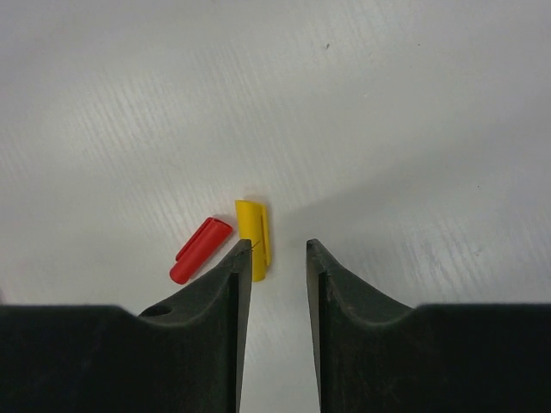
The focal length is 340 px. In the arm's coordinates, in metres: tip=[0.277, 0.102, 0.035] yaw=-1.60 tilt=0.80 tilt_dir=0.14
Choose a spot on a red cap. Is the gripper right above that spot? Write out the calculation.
Red cap: at (213, 232)
Spot straight below the gripper: (286, 237)
Offset right in the image: about -0.035 m
Offset up in the image: about 0.003 m
Image right, in the arm's axes = (cos(yaw), sin(yaw)) = (cos(-1.60), sin(-1.60)) = (-0.029, -1.000)
Image up, in the arm's axes = (-sin(yaw), cos(yaw)) = (1.000, -0.029)
Move = offset right * image right + offset up * image up = -0.035 * (-0.029, -1.000) + 0.003 * (1.000, -0.029) = (0.004, 0.035) m
New position = tip + move = (0.277, 0.102) + (0.004, 0.035) = (0.281, 0.137) m
Length of the move = sqrt(0.004^2 + 0.035^2) = 0.035 m
Lined up (within 0.02 m)? 0.035 >= 0.02, so no
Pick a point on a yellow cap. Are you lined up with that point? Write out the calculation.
Yellow cap: at (251, 212)
Spot straight below the gripper: (286, 237)
Offset right in the image: about -0.015 m
Offset up in the image: about 0.013 m
Image right, in the arm's axes = (cos(yaw), sin(yaw)) = (cos(-1.60), sin(-1.60)) = (-0.029, -1.000)
Image up, in the arm's axes = (-sin(yaw), cos(yaw)) = (1.000, -0.029)
Move = offset right * image right + offset up * image up = -0.015 * (-0.029, -1.000) + 0.013 * (1.000, -0.029) = (0.013, 0.015) m
New position = tip + move = (0.277, 0.102) + (0.013, 0.015) = (0.290, 0.117) m
Length of the move = sqrt(0.013^2 + 0.015^2) = 0.01985 m
Lined up (within 0.02 m)? 0.01985 < 0.02, so yes
